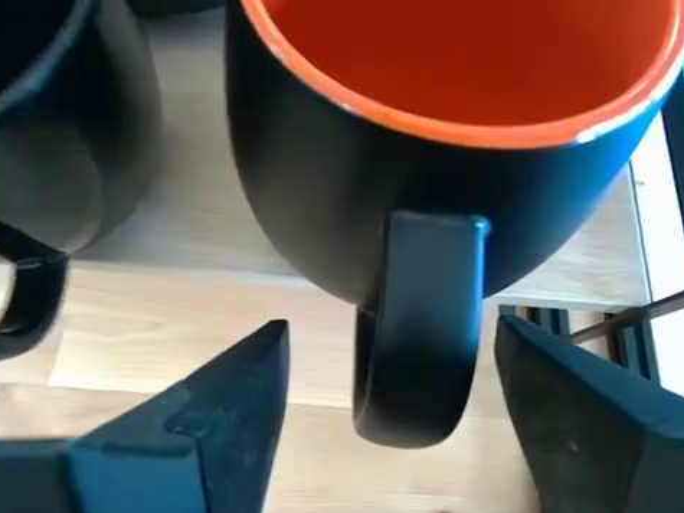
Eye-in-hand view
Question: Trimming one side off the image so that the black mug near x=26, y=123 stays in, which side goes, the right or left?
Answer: right

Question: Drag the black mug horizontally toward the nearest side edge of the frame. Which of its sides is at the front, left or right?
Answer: left

